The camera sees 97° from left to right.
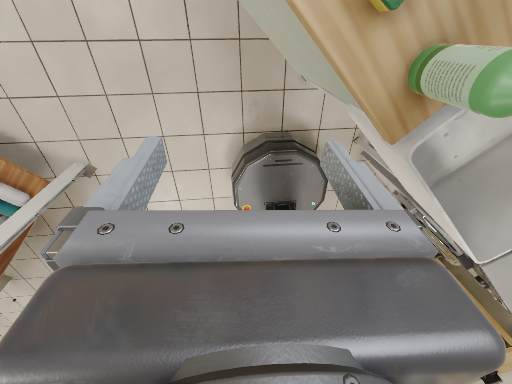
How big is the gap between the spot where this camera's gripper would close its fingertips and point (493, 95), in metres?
0.278

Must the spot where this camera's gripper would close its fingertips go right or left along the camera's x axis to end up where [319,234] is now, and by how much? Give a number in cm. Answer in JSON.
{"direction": "right", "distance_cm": 2.7}

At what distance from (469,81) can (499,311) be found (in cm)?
222.2

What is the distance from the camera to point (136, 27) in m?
0.961

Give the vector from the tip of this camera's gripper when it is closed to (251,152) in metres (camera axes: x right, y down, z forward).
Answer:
(-0.016, -0.172, 0.995)

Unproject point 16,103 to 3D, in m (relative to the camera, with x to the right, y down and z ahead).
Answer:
(-1.130, -0.418, 1.076)

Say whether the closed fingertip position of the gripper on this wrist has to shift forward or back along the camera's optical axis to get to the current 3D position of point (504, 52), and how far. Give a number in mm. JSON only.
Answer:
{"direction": "forward", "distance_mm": 78}

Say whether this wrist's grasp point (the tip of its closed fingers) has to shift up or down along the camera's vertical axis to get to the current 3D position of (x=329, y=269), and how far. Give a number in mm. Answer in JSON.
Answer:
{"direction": "down", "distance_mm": 50}

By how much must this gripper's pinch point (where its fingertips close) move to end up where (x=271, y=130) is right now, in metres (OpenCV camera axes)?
(0.094, -0.316, 1.115)

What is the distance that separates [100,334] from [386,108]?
0.449m

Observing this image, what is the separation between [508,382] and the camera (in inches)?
56.07

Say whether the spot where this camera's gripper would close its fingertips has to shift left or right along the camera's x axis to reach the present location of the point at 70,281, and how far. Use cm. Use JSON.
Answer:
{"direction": "left", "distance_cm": 3.7}

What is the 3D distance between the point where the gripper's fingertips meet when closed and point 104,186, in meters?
0.088

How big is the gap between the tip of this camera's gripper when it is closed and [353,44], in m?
0.281

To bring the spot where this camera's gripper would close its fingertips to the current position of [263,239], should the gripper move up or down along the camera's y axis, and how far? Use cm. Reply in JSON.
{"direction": "down", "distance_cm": 4.3}

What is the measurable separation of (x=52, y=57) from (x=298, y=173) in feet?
3.978

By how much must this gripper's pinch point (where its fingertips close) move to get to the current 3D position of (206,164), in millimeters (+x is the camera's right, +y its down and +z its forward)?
(-287, -135, 1195)

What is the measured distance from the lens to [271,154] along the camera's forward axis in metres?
1.074

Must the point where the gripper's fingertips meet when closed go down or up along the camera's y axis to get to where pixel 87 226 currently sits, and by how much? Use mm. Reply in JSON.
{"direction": "down", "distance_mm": 39}

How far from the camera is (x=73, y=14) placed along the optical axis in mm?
917
